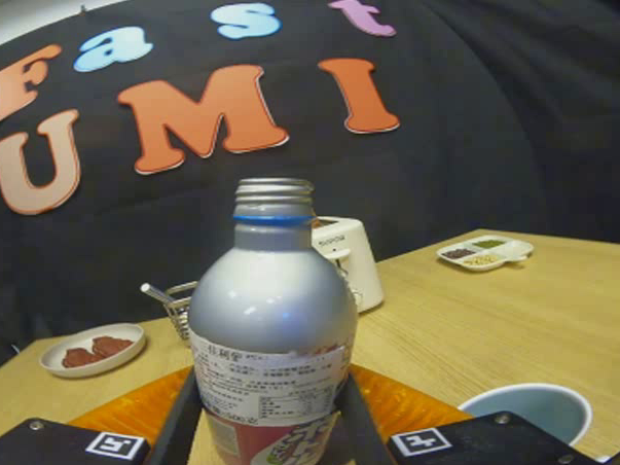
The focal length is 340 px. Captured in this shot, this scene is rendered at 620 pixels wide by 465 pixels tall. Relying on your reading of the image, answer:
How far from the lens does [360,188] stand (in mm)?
845

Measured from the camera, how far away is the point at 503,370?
9.93 inches

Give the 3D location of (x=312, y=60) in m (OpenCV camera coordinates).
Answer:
(0.023, -0.519, 0.780)

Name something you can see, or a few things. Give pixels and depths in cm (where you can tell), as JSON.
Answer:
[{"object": "wooden table", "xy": [599, 320]}, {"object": "divided white tray", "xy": [483, 253], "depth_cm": 55.8}, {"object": "light blue cup", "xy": [529, 407]}, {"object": "wire basket", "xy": [178, 300]}, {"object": "white container", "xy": [355, 260], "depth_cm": 48.1}, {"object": "silver bottle", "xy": [272, 311], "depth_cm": 9.9}]

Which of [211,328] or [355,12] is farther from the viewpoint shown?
[355,12]

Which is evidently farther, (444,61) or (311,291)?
(444,61)

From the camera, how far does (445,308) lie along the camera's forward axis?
42.8 centimetres

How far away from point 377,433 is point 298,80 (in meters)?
0.864

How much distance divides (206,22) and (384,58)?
19.61 inches

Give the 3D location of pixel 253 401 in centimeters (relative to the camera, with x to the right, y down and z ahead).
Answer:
(-1.8, 6.7, 10.1)

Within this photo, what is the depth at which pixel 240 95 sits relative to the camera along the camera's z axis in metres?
0.752

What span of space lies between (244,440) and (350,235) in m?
0.388

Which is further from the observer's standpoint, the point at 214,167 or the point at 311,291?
the point at 214,167

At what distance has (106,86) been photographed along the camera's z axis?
670mm

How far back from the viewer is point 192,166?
0.748m

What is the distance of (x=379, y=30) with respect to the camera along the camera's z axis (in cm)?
81.2

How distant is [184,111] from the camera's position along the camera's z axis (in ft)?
2.383

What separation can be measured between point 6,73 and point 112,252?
0.757 meters
